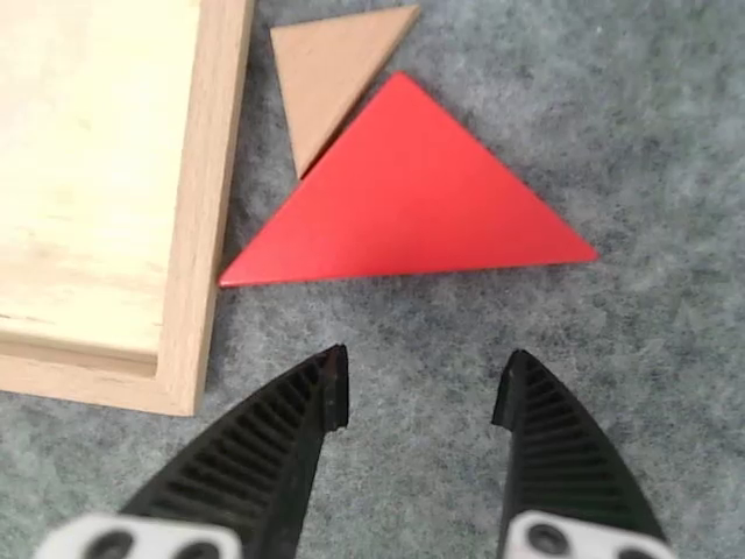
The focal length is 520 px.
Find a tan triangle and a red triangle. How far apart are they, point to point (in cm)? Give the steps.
Tan triangle: at (330, 58), depth ≈ 12.5 cm
Red triangle: at (408, 197), depth ≈ 13.0 cm
Difference in the image plane ≈ 3.7 cm
Depth difference = 13.0 - 12.5 = 0.5 cm
Total distance = sqrt(difference in the image plane^2 + depth difference^2) = sqrt(3.7^2 + 0.5^2) = 3.7 cm
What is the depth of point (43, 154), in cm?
12.9
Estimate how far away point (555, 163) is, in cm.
13.9
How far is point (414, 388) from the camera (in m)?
0.148
